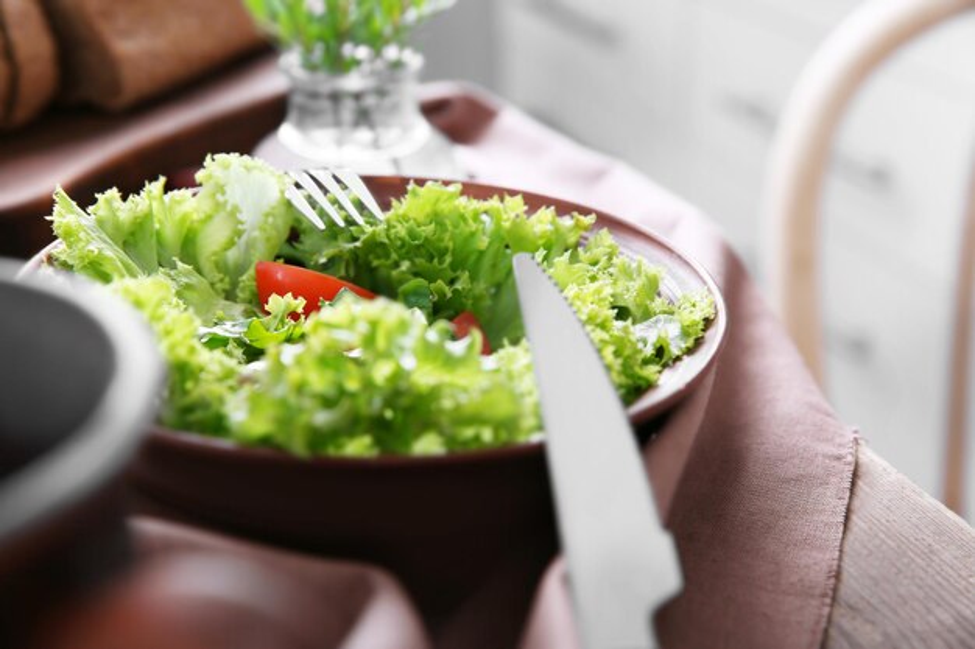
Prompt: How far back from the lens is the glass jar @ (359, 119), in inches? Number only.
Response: 27.8

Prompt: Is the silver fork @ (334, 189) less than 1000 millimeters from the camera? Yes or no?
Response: yes

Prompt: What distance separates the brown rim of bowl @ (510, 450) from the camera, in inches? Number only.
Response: 17.0

